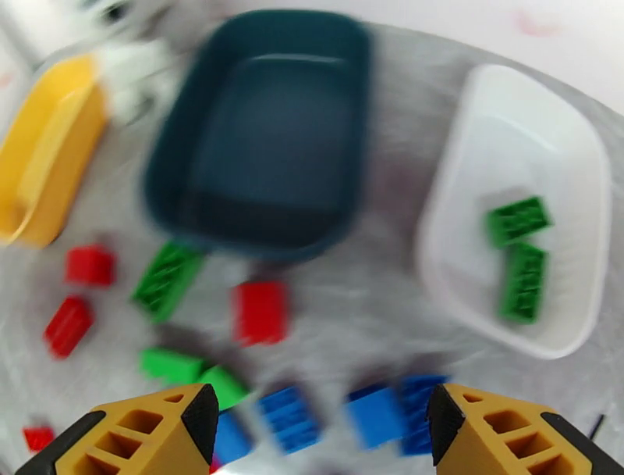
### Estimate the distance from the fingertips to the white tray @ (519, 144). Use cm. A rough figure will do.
From the end effector fingertips to the white tray @ (519, 144) it is 32 cm.

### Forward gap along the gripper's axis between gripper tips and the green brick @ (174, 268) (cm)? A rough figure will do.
Along where the gripper points, the separation between its tips and the green brick @ (174, 268) is 15 cm.

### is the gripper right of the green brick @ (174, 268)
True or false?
True.

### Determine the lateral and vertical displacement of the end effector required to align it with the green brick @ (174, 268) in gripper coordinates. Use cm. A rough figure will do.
The in-plane displacement from the gripper axis to the green brick @ (174, 268) amounts to 12 cm left and 5 cm down.

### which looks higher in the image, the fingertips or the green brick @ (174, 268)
The green brick @ (174, 268) is higher in the image.

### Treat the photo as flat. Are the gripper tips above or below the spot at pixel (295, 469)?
The gripper tips appear above the spot at pixel (295, 469) in the photo.

